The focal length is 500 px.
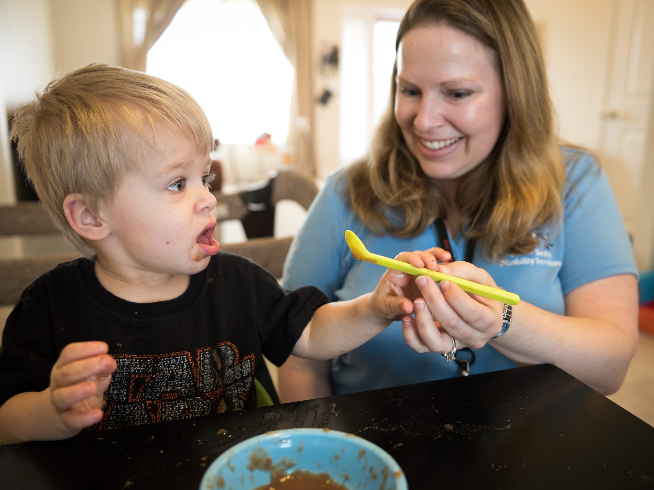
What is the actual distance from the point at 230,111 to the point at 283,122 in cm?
77

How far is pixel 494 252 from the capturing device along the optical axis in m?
1.04

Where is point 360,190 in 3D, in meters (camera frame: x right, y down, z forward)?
(0.08, -0.13, 1.18)

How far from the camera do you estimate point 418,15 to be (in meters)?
1.07

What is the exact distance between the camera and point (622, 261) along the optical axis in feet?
3.47

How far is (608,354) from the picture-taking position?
3.08ft

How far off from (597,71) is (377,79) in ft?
11.5

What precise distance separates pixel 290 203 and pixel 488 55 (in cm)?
418

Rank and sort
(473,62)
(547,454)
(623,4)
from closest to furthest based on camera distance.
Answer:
(547,454) → (473,62) → (623,4)

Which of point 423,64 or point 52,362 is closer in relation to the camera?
point 52,362

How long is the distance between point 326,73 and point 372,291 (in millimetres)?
6411

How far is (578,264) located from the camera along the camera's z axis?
108 cm

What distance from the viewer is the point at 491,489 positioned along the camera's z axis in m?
0.51

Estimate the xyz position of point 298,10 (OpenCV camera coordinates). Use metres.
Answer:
(-0.37, -3.11, 6.68)

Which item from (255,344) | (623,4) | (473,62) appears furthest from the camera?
(623,4)

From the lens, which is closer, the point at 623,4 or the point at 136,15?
the point at 623,4

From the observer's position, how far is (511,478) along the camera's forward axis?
1.72 ft

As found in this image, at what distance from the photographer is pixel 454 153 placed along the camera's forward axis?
3.66 feet

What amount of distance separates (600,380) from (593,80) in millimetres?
4213

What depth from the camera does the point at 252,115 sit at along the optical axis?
22.9ft

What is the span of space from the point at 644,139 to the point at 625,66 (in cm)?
108

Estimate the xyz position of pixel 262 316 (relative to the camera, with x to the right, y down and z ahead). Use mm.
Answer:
(-116, 129, 897)
